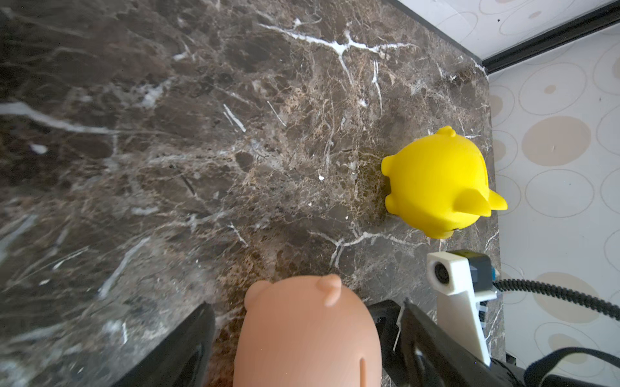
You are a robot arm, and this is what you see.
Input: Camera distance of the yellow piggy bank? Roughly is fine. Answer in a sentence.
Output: Measured from the camera, the yellow piggy bank is 233 millimeters away.
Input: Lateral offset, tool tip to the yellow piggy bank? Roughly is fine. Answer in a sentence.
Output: The lateral offset of the yellow piggy bank from the gripper fingertips is 144 millimeters right.
